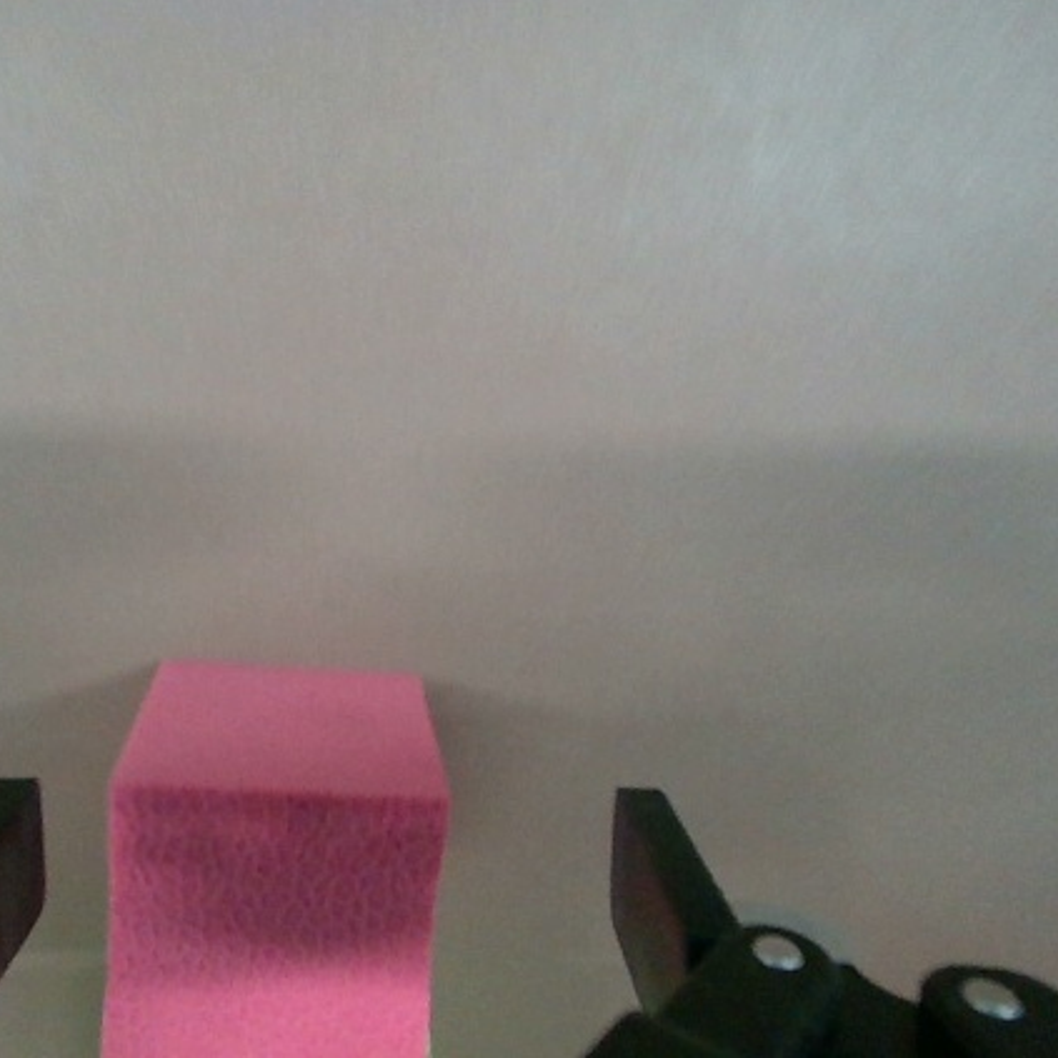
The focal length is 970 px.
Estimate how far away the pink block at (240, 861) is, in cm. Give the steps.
True size ≈ 5.4 cm
Endpoints: (111, 857), (439, 869)
Apparent size = sqrt((439 - 111)^2 + (869 - 857)^2) = 328 px
Distance from the camera = focal length * true size / apparent size = 970 * 5.4 / 328 = 16.0 cm
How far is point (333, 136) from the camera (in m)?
0.20
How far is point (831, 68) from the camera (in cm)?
20.2
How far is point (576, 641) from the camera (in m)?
0.22
